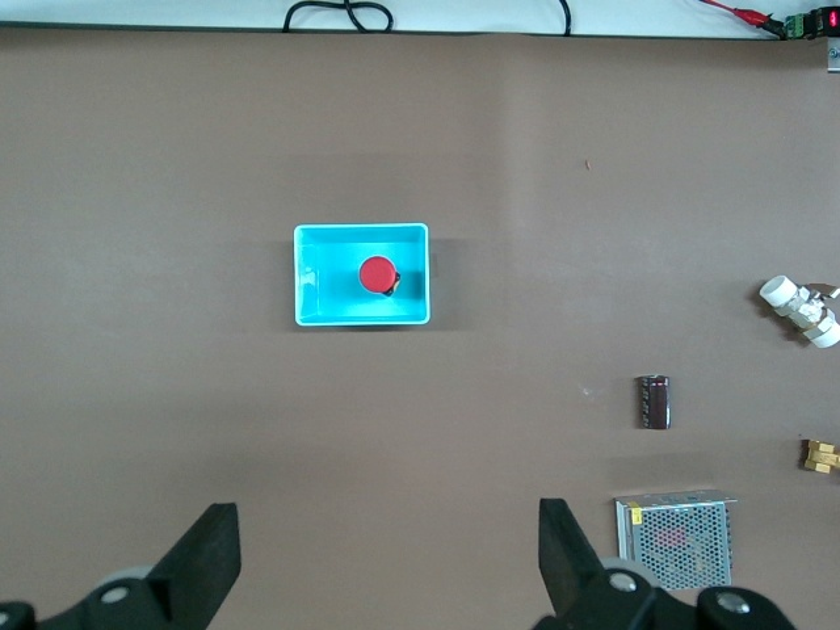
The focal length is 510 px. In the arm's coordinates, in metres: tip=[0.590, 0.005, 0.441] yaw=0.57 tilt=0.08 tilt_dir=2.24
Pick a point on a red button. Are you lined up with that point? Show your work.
Red button: pixel (377, 274)
Going straight down, the gripper lands at: (419, 368)
Offset right in the picture ≈ -0.042 m
Offset up in the picture ≈ 0.109 m
Picture right, in the arm's axes = (cos(yaw), sin(yaw)) = (cos(0.57), sin(0.57)) = (0.842, 0.540)
Picture up, in the arm's axes = (-sin(yaw), cos(yaw)) = (-0.540, 0.842)
Move = offset right × picture right + offset up × picture up = -0.042 × (0.842, 0.540) + 0.109 × (-0.540, 0.842) = (-0.094, 0.069) m
Target = tip + move = (0.590, 0.005) + (-0.094, 0.069) = (0.496, 0.074) m
Distance to move = √((-0.094)² + 0.069²) = 0.117 m
Lined up (within 0.02 m)? 0.117 ≥ 0.02, so no
